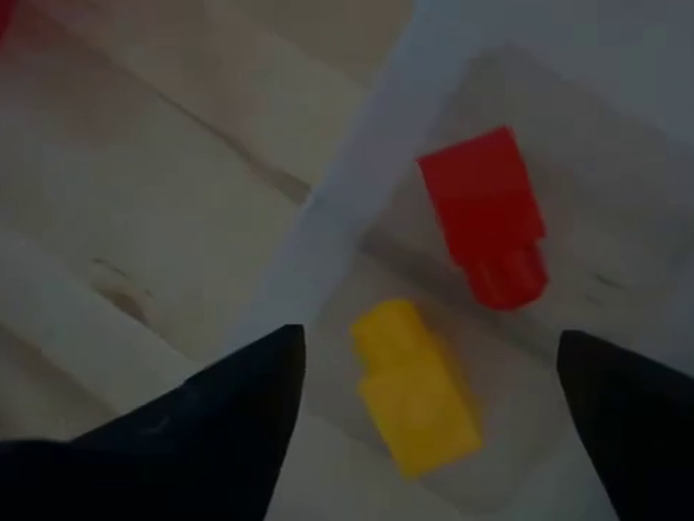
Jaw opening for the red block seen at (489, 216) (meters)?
0.032
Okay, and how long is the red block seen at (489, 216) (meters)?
0.058
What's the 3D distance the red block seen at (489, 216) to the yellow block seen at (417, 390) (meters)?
0.064
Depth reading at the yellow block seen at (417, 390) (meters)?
0.162
